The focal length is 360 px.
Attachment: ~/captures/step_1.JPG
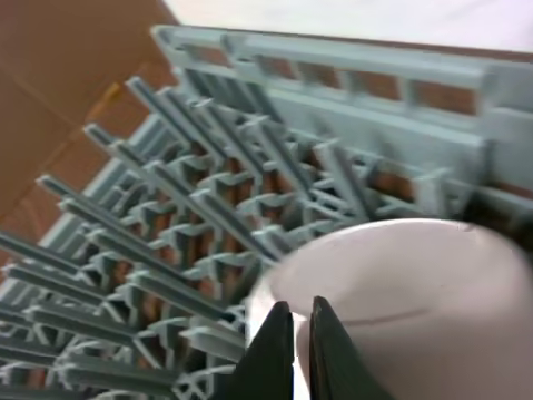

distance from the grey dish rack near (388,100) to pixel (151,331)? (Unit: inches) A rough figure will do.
~9 inches
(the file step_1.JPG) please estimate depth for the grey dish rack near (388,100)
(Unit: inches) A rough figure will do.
~8 inches
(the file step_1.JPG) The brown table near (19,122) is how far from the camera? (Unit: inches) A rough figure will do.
~19 inches
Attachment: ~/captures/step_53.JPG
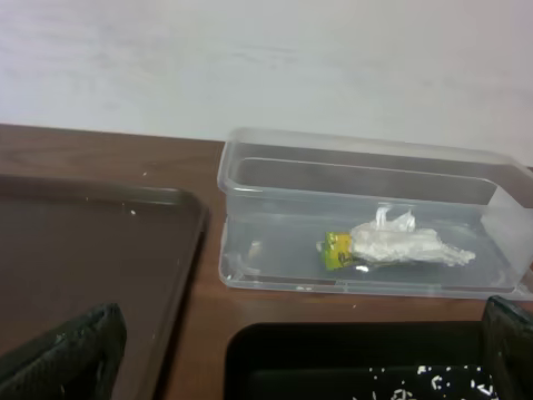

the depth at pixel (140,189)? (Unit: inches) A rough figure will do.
~17 inches
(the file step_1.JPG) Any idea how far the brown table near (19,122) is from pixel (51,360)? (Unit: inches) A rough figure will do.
~13 inches
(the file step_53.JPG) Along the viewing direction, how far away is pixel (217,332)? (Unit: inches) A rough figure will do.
~11 inches
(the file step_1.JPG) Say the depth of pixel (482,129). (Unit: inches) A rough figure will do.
~7 inches
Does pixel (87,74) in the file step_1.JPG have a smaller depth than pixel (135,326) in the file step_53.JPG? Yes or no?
No
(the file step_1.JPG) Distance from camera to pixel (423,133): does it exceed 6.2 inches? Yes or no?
Yes
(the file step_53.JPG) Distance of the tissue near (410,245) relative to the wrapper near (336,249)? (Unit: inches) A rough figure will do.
~3 inches
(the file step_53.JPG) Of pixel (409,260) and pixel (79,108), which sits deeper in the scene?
Pixel (79,108)
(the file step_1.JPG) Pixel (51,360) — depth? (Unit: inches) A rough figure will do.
~12 inches
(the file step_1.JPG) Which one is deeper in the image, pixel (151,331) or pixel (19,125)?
Pixel (19,125)
